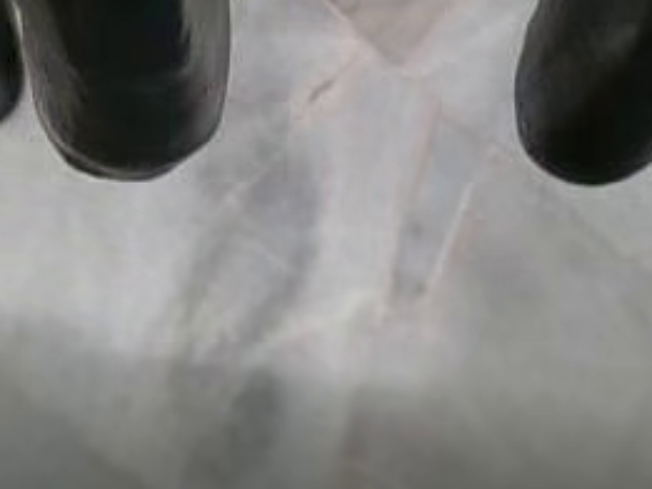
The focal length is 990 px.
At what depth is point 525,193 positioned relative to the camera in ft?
2.273

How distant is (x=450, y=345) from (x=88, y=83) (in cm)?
63.5

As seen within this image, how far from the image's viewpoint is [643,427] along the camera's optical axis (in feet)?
2.435

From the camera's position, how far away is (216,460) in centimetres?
67.0

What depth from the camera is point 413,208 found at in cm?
67.5

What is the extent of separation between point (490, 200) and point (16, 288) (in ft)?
1.056

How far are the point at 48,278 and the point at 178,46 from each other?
0.579m

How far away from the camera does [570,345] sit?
2.357 ft

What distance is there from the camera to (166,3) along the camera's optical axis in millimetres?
68

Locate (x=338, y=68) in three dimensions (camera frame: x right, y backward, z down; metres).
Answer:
(0.008, -0.648, -0.117)

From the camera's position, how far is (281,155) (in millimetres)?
648

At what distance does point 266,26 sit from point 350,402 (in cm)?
26.1

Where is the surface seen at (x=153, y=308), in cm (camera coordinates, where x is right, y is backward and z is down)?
(-11.3, -64.6, 4.1)

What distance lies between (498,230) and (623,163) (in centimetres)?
60.1

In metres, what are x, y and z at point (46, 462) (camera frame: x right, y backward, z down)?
(-0.181, -0.644, 0.140)

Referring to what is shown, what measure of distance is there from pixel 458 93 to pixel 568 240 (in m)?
0.133

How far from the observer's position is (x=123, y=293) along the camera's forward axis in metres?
0.640

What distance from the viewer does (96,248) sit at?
0.631 metres
